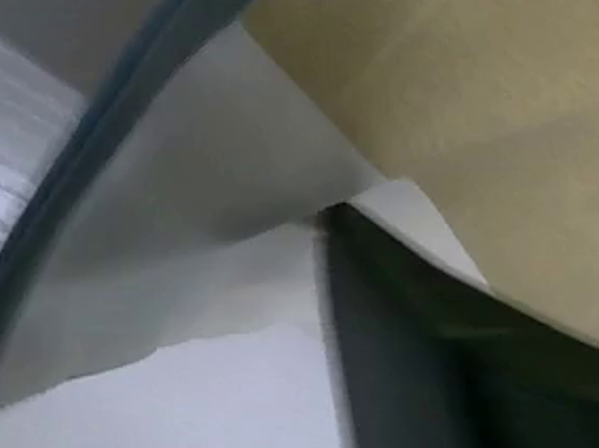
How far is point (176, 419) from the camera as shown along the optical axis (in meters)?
0.29

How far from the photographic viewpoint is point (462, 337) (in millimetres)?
89

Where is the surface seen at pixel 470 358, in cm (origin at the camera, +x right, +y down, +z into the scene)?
(1.6, 1.2, 8.3)

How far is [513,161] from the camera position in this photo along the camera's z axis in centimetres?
18.3

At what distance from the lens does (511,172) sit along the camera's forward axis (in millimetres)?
184

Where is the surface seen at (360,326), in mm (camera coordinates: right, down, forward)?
(8, 14, 120)

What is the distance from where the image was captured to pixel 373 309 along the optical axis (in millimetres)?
113

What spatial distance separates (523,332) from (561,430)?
3.2cm

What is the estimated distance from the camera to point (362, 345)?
119mm

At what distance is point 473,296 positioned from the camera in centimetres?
10.3

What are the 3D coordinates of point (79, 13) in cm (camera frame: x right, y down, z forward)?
(-4.8, -4.6, 17.6)

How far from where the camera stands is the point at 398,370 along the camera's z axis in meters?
0.10

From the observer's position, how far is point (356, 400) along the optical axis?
12.4 centimetres
